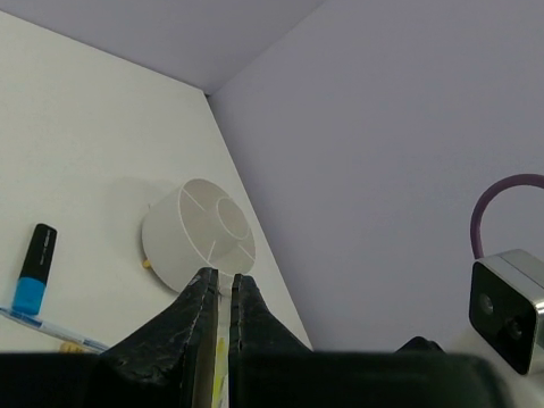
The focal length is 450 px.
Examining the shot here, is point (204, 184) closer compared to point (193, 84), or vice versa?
point (204, 184)

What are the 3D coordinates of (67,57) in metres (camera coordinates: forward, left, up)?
(0.662, 0.307, 0.220)

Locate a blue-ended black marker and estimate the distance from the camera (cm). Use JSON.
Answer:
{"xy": [34, 268], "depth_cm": 42.9}

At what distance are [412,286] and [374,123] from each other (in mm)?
298

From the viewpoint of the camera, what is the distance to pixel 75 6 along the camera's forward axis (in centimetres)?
64.6

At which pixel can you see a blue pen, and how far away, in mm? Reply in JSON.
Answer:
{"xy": [50, 329], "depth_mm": 423}

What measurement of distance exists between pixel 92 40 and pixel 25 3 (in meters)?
0.12

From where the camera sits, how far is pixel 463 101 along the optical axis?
756 millimetres

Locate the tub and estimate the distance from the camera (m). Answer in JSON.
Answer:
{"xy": [198, 234], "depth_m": 0.570}

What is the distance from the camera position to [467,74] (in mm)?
755

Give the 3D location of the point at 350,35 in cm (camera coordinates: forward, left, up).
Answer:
(85.6, -14.4, 31.0)

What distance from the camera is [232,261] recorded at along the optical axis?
1.980 feet

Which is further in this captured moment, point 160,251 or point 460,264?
point 460,264

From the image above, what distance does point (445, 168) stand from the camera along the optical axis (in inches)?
30.07

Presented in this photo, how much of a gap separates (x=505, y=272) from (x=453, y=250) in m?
0.59

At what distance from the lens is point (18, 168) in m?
0.49

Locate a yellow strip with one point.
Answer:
(217,377)

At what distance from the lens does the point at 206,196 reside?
2.019ft

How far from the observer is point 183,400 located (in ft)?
0.21

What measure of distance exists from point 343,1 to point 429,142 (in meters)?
0.32

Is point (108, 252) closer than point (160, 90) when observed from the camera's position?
Yes
